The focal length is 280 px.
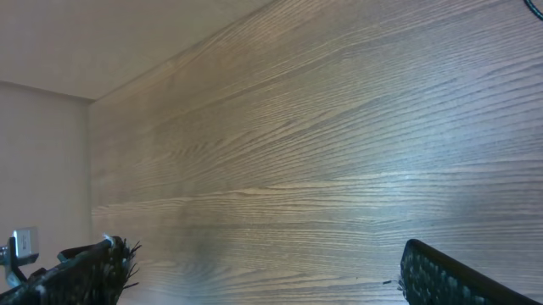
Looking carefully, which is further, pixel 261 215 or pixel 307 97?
pixel 261 215

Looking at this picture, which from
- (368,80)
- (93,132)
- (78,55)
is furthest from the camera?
(93,132)

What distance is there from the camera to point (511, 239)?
13.48 inches

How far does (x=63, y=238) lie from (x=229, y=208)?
69.4cm

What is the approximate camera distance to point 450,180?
38.1cm

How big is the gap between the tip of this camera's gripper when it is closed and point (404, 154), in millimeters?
382

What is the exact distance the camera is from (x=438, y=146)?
1.283ft

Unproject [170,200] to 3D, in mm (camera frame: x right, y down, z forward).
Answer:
(-257, 130, 721)

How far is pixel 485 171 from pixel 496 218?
0.061 metres

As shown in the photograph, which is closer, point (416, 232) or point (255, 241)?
point (416, 232)

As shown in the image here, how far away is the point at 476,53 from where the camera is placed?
0.372 m

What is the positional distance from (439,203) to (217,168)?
1.433ft

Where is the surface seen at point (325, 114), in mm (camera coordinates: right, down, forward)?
(100, -65, 491)

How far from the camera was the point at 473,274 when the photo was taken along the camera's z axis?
0.221 feet

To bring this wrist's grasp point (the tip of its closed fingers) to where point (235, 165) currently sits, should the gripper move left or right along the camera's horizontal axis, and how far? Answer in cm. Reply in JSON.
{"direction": "left", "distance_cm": 7.3}

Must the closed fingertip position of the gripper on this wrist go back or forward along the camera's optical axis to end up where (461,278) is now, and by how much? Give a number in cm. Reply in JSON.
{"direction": "back", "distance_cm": 2.8}

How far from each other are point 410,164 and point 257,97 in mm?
319

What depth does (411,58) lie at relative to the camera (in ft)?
1.367

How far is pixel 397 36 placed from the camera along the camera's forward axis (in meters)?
0.429

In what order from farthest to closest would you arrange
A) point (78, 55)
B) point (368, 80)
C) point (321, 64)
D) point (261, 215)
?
1. point (78, 55)
2. point (261, 215)
3. point (321, 64)
4. point (368, 80)

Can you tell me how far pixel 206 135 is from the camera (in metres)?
0.659

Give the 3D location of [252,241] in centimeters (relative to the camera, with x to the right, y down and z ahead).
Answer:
(-3.4, 18.6, 56.7)

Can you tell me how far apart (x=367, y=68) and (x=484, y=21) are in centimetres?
15.8

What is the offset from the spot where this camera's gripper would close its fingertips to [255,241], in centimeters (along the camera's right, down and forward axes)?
(-2.7, 14.9, 46.8)

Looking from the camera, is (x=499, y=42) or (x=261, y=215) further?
(x=261, y=215)

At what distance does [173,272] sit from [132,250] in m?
0.195

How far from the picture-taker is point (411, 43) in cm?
41.7
